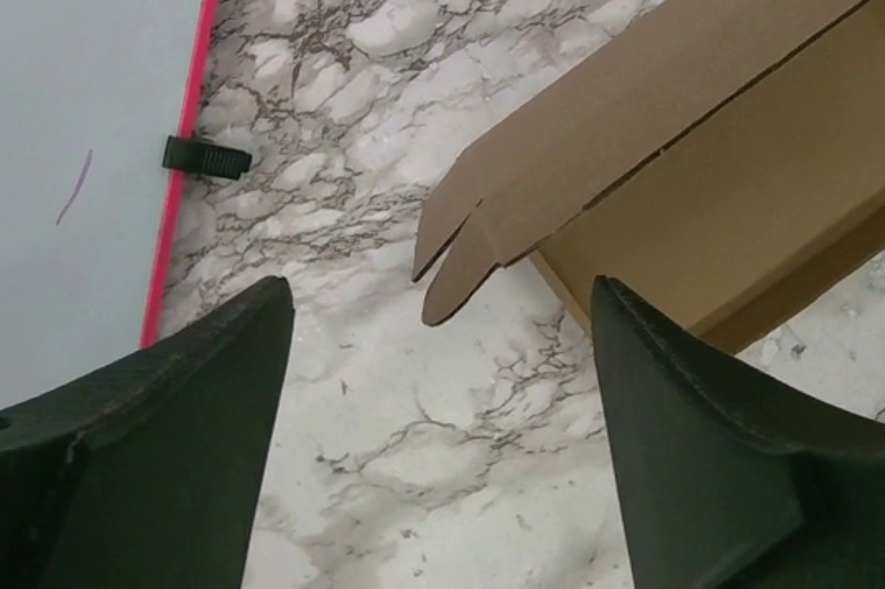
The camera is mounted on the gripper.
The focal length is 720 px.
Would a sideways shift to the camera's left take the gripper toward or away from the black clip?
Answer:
Toward.
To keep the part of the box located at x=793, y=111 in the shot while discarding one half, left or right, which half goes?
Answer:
Left.
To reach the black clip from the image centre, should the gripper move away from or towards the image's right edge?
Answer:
Away from.
